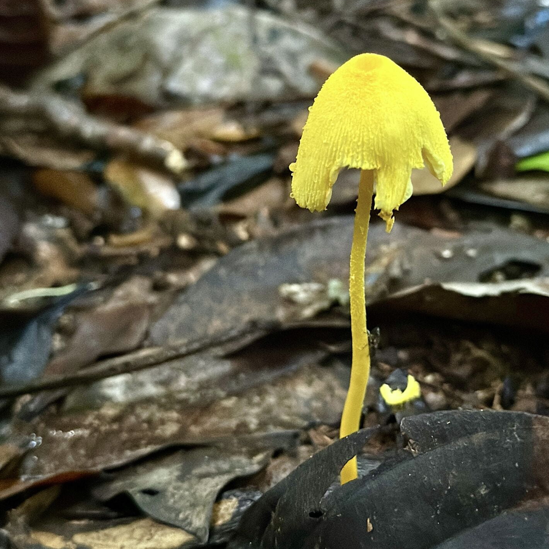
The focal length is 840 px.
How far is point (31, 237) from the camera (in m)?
0.20
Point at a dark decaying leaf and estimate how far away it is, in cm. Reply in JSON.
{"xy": [329, 260], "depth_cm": 17.2}
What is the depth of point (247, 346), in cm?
15.3
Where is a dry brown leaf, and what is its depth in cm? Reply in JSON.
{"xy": [143, 186], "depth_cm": 21.5}
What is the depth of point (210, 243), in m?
0.20
